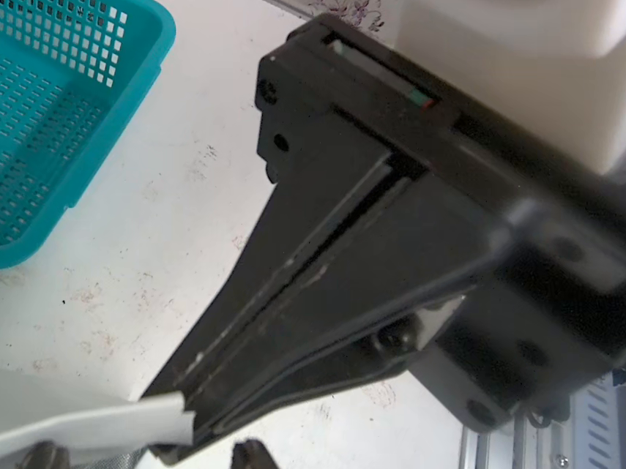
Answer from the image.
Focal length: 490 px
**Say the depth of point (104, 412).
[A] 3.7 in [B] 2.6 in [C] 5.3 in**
[A] 3.7 in

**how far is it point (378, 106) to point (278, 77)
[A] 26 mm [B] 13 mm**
[A] 26 mm

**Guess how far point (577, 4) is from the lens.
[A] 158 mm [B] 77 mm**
[B] 77 mm

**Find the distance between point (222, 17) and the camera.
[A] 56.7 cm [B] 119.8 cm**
[A] 56.7 cm

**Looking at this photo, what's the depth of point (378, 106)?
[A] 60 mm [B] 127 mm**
[B] 127 mm

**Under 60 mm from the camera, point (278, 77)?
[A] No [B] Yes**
[A] No

